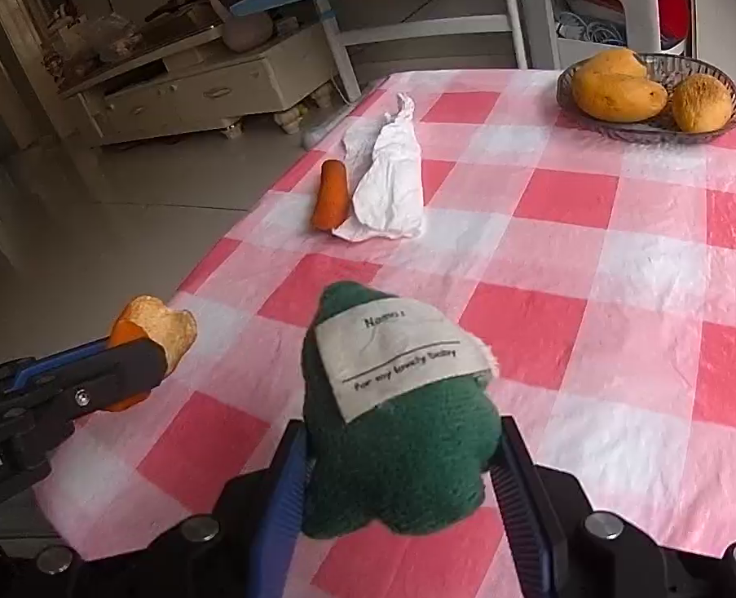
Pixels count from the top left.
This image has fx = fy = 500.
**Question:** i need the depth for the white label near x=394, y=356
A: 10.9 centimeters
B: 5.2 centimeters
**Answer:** A

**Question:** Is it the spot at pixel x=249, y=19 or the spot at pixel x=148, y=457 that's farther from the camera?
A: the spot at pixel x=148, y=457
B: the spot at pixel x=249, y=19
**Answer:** B

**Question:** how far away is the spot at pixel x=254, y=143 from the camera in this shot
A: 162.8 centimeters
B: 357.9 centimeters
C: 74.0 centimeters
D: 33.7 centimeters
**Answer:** A

